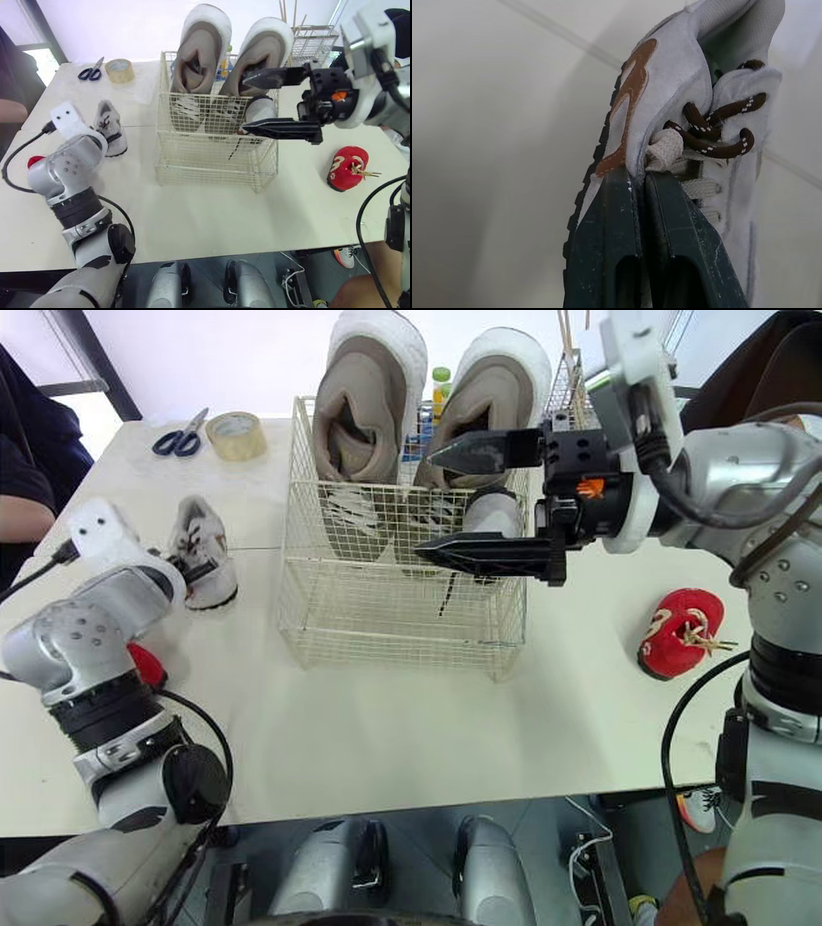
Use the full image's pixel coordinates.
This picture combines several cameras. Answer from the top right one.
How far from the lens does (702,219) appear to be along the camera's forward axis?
7.0 cm

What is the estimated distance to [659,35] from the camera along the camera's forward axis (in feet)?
0.362

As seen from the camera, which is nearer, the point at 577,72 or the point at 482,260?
the point at 482,260

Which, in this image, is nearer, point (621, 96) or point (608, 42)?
point (621, 96)

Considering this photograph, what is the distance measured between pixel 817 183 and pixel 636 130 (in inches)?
7.22

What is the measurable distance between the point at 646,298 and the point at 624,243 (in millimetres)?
23

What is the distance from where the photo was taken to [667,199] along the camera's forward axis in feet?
0.240

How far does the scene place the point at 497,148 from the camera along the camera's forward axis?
0.147 metres

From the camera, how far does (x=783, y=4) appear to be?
118 millimetres

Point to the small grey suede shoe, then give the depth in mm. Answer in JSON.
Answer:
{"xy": [680, 75], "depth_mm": 95}

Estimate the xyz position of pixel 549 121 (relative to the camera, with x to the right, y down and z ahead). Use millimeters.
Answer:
(-39, -19, 161)

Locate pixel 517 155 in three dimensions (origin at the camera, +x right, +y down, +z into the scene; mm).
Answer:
(-53, 1, 149)

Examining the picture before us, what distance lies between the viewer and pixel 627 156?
89 millimetres

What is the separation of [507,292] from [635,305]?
8.7cm

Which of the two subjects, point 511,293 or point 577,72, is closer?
point 511,293

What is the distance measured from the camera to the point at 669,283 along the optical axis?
0.201 ft

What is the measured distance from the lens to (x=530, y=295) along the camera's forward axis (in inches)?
5.00

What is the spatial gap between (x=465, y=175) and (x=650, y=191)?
10.4 centimetres
